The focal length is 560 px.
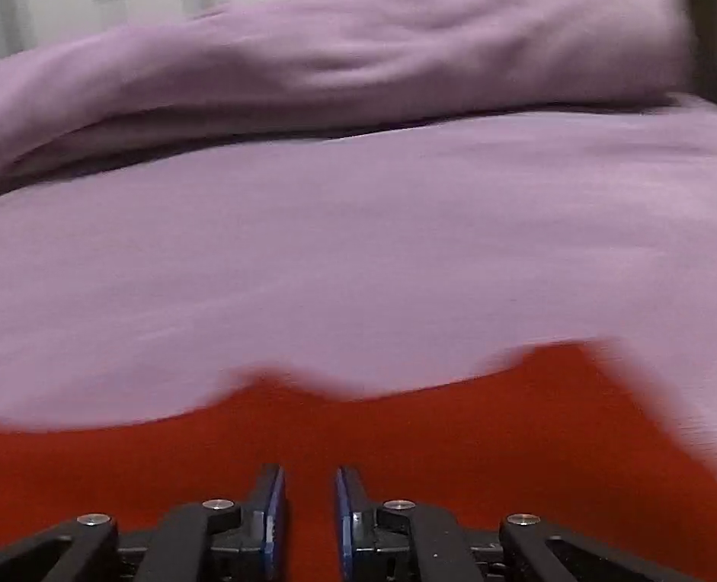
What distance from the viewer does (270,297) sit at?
0.903 ft

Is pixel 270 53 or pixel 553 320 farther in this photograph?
pixel 270 53

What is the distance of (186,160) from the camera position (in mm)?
554

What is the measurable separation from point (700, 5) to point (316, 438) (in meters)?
3.34

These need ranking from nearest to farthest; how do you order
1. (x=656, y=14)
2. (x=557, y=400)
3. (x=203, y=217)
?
(x=557, y=400) < (x=203, y=217) < (x=656, y=14)

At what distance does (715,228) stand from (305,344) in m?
0.24

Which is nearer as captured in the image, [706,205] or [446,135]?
[706,205]

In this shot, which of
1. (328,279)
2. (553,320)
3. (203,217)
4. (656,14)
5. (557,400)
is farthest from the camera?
(656,14)

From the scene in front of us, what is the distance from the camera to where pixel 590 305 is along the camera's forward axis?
0.773 ft

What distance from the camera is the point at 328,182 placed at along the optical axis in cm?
42.3

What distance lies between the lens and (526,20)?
0.56 meters

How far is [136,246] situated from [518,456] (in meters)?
0.30

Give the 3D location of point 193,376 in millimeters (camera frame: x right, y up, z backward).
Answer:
(-67, -34, -224)

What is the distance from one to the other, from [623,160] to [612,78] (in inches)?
8.95

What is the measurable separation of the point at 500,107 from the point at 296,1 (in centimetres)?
27.0

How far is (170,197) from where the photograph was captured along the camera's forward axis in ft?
1.47

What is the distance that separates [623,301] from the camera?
0.768 ft

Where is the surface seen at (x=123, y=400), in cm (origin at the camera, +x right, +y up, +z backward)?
(-9.5, -4.3, -21.5)

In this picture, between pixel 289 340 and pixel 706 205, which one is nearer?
pixel 289 340

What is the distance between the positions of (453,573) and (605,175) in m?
0.36

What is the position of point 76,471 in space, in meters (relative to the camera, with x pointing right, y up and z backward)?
(-0.087, -0.055, -0.156)

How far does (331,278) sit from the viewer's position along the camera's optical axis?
285 mm

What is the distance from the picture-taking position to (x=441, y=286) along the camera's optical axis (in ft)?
0.87
